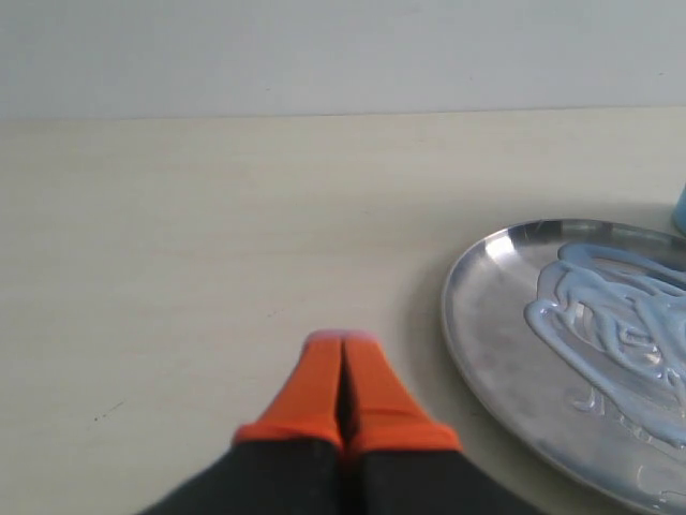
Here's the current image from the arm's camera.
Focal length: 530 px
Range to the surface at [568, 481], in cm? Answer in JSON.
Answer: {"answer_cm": 27.3}
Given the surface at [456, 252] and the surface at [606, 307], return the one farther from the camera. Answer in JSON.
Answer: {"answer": "surface at [456, 252]"}
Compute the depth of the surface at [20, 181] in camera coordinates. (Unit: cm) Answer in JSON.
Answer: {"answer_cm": 51.1}
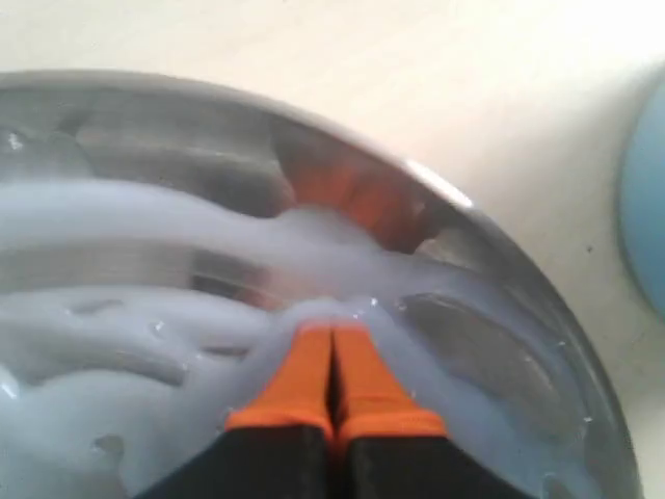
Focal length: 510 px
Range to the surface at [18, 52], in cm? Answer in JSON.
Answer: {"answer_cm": 11.0}
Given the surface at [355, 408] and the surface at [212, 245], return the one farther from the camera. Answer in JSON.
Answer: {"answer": "surface at [212, 245]"}
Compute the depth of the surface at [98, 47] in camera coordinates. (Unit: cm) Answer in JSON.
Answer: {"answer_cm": 11.2}
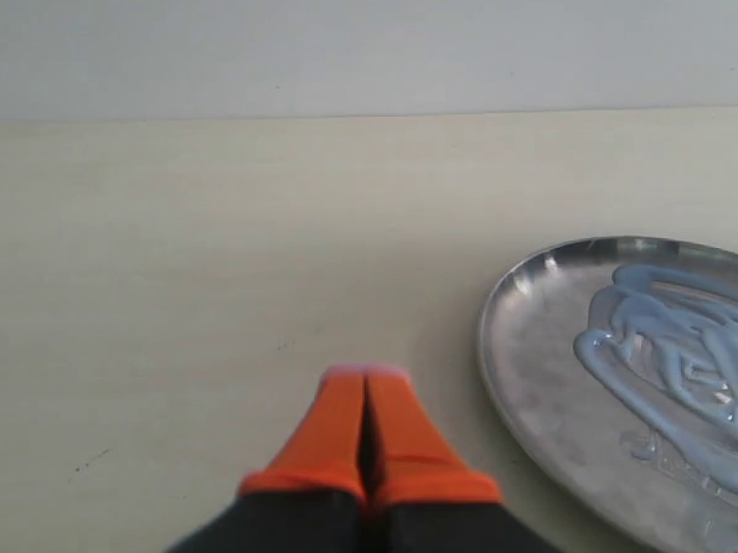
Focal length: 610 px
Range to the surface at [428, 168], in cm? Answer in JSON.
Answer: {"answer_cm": 56.1}
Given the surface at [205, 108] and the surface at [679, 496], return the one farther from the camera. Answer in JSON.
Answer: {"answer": "surface at [205, 108]"}
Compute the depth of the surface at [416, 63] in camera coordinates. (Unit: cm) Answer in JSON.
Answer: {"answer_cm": 62.3}
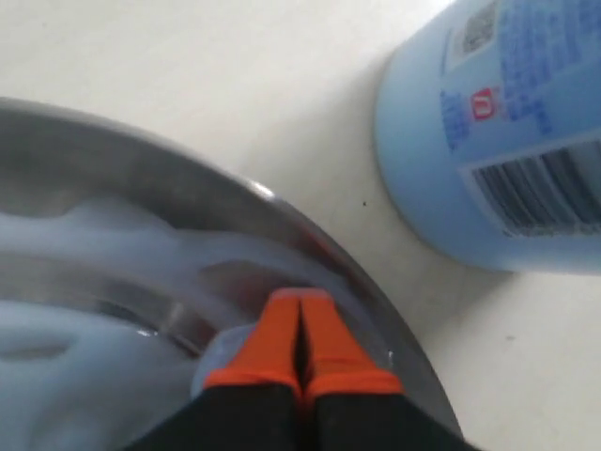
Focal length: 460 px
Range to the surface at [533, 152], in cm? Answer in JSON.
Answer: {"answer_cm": 8.8}
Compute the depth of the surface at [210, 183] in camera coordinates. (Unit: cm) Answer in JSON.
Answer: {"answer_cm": 12.5}
